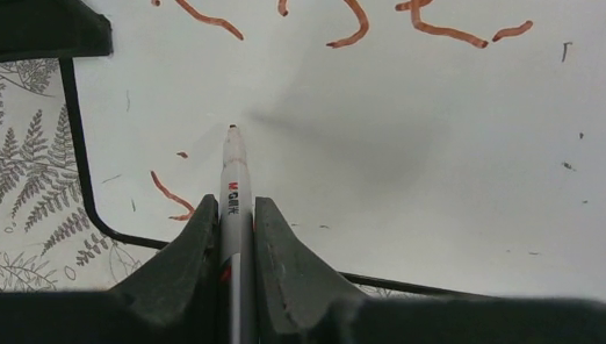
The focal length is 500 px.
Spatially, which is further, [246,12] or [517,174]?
[517,174]

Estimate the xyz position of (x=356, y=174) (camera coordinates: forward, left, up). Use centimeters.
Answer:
(22.0, -2.2, -0.1)

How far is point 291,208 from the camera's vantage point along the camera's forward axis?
0.773 ft

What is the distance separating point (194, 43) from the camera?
0.624 feet

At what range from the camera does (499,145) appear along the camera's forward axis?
0.200 m

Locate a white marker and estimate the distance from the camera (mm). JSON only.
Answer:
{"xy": [232, 167], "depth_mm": 167}

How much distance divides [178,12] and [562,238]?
184mm

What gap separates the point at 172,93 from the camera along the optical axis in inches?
8.03

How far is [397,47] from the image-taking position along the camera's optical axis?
18.3 cm

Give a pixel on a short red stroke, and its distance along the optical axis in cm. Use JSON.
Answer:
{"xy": [171, 194], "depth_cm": 23.7}

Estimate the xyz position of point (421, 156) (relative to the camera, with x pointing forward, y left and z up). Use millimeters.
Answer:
(209, -47, 7)

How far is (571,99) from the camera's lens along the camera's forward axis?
0.187m

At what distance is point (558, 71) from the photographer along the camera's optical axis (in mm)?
182

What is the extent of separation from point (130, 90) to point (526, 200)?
0.555ft

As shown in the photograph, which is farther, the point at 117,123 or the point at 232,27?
the point at 117,123

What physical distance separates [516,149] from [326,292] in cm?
14.3

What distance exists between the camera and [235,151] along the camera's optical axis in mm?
180

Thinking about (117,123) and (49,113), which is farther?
(49,113)

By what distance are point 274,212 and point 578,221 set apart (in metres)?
0.149
